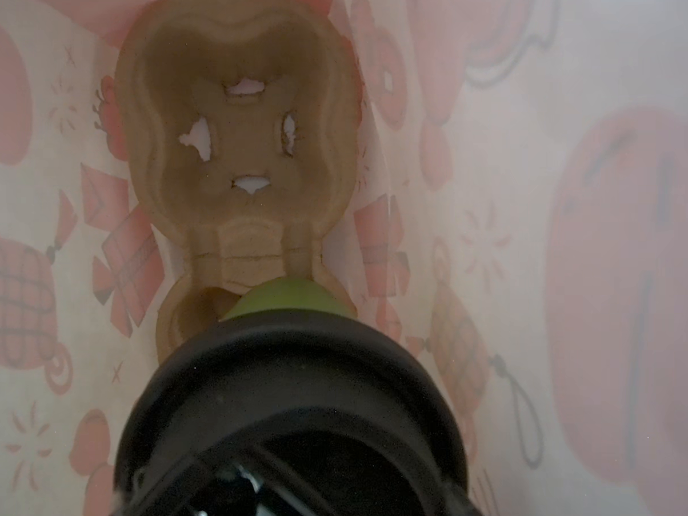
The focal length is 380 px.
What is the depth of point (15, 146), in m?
0.108
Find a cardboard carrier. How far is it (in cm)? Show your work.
Position in the image: (240, 125)
Edges: (132, 184), (357, 147)
Size in the image = sqrt((357 - 132)**2 + (184 - 147)**2) = 228 px
True size ~ 8.8 cm
Depth = focal length * true size / size in the image = 380 * 8.8 / 228 = 14.7 cm
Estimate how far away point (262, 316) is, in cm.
8.4
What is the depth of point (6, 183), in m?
0.104
